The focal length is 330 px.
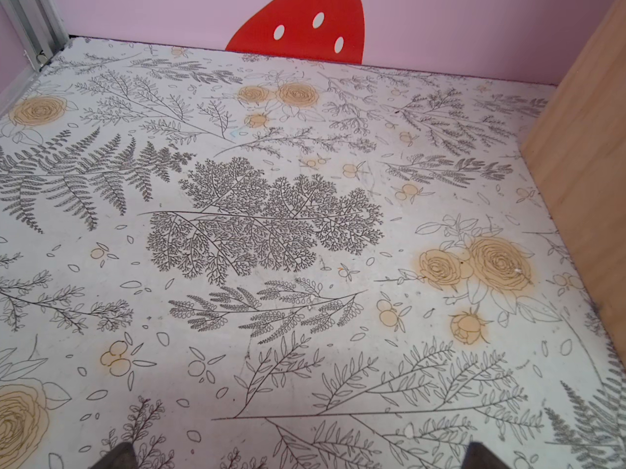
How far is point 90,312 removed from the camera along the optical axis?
0.169 meters

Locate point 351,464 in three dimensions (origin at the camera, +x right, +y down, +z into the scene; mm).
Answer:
(17, 94, 136)

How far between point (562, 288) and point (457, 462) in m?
0.127

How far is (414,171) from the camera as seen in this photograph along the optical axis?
26.1 centimetres

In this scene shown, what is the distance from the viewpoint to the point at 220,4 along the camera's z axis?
0.371 metres

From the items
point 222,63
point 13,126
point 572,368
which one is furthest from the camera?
point 222,63

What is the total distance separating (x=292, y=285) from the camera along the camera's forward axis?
190 mm

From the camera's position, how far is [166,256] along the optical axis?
195mm

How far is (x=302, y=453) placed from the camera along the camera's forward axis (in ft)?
0.449

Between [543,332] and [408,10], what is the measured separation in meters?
0.333

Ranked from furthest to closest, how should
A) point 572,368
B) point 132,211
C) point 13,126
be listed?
1. point 13,126
2. point 132,211
3. point 572,368

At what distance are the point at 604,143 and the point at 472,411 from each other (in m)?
0.185

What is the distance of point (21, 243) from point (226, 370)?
14.9cm

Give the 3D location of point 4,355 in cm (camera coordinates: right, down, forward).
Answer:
(-15.1, 5.5, 15.2)

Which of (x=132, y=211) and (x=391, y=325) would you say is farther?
(x=132, y=211)

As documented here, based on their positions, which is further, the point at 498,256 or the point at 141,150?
the point at 141,150

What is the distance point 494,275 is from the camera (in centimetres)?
20.6

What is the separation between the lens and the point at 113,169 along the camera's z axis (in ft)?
0.780

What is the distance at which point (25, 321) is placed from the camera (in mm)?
164

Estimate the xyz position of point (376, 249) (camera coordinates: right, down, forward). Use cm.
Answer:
(4.0, 1.0, 21.1)

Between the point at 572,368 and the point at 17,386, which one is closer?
the point at 17,386

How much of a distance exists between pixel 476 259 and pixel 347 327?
0.099m
